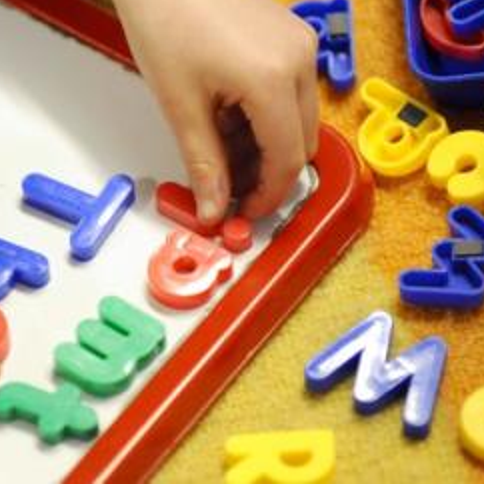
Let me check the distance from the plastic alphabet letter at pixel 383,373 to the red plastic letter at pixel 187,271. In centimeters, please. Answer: 7.1
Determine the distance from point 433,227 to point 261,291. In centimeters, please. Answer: 6.4
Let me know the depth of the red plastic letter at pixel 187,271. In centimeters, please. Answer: 63.3
